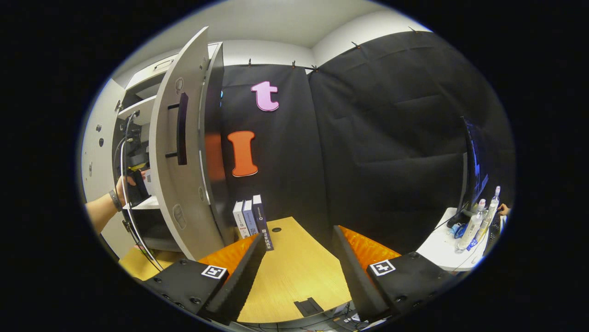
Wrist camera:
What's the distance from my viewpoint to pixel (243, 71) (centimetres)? Approximately 82.0 centimetres.
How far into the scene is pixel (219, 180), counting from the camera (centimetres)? Pixel (219, 180) sits about 53.0 centimetres away.
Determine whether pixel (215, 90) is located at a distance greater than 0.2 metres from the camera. Yes
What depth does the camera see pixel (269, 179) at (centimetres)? Around 92.0 centimetres.
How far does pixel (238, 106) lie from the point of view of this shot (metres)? Around 0.822 metres.
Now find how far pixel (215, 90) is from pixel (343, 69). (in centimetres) The distance is about 84.4 centimetres.
